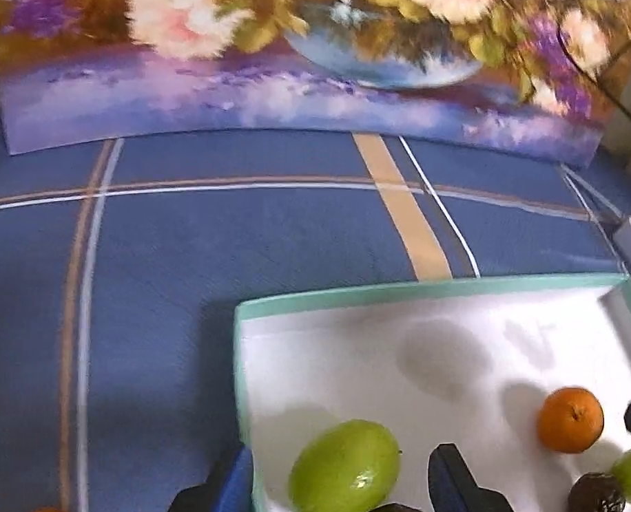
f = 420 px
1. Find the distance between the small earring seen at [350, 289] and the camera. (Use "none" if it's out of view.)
none
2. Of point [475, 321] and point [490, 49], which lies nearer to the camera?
point [475, 321]
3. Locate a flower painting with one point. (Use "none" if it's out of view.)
[315, 12]
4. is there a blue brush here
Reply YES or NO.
NO
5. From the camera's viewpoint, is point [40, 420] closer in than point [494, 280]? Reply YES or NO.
YES
